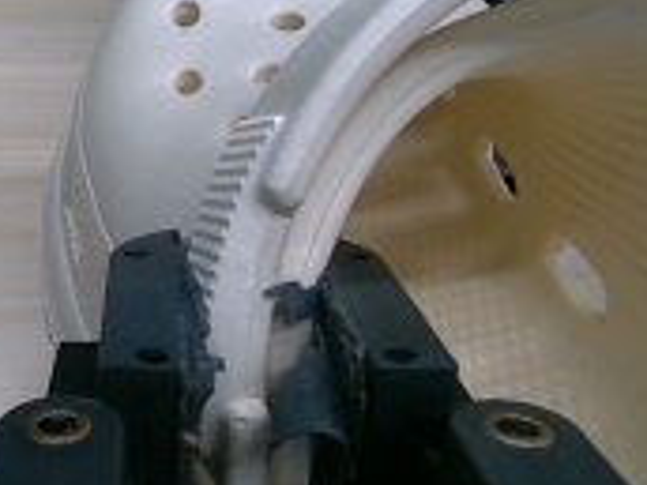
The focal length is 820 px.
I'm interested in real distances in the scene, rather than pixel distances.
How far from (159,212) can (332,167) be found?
6.3 cm

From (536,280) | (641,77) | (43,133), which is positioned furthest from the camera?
(43,133)

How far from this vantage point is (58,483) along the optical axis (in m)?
0.06

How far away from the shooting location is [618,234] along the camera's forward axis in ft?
0.60

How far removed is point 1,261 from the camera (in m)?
0.26

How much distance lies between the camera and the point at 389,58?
94 millimetres

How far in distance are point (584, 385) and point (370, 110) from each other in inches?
4.53

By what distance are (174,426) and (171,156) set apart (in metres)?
0.09

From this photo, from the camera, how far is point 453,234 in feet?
0.68

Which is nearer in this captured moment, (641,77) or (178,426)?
(178,426)

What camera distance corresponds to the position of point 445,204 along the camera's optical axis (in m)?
0.21

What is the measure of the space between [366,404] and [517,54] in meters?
0.06

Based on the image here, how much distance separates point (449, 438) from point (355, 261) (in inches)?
1.17

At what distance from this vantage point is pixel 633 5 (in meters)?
0.12

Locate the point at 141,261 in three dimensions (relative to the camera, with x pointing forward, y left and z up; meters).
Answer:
(0.096, 0.022, -0.002)

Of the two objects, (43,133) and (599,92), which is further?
(43,133)

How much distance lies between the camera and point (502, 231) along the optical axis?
204 millimetres

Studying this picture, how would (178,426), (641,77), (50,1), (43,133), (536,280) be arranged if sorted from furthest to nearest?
1. (50,1)
2. (43,133)
3. (536,280)
4. (641,77)
5. (178,426)

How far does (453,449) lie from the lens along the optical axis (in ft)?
0.24

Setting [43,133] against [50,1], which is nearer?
[43,133]

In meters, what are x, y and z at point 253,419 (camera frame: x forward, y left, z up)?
(0.084, 0.007, -0.018)

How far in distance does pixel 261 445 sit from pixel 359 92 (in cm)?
4.0

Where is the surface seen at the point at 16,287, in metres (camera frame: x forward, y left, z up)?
(0.257, 0.101, -0.015)
